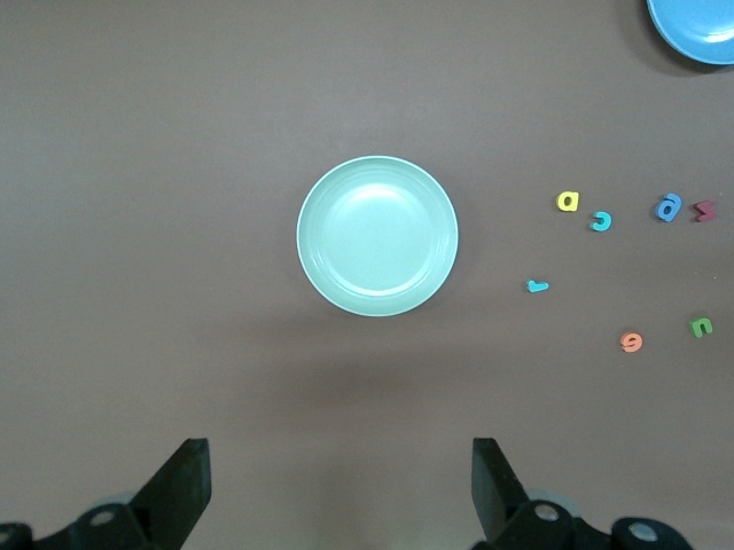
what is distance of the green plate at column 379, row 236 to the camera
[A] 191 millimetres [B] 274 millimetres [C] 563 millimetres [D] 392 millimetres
C
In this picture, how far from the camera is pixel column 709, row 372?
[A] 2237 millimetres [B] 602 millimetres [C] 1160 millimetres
B
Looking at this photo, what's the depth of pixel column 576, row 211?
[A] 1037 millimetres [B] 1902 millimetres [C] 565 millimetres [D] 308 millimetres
C
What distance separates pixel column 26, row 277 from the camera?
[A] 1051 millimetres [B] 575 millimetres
B
